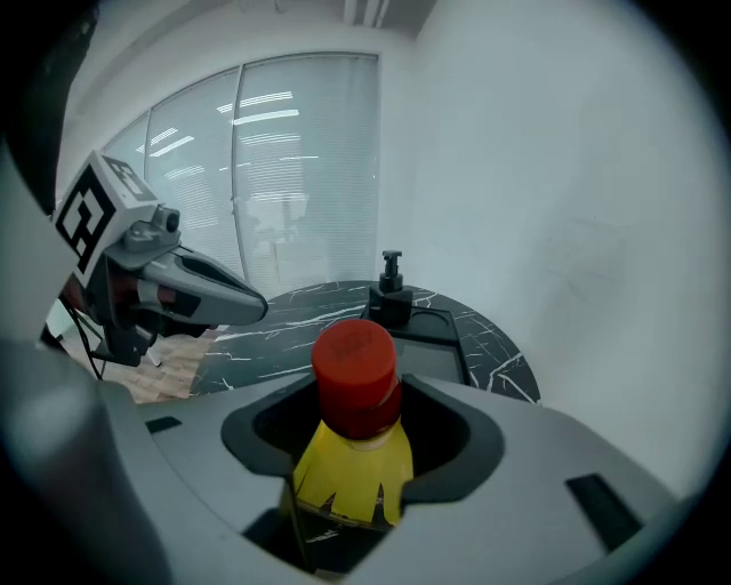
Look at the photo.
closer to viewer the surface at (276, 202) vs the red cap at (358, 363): the red cap at (358, 363)
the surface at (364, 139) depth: 39.5 in
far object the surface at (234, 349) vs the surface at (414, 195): the surface at (414, 195)
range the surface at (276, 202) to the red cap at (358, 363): 54.8 in
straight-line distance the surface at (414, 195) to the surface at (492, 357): 40.1 in
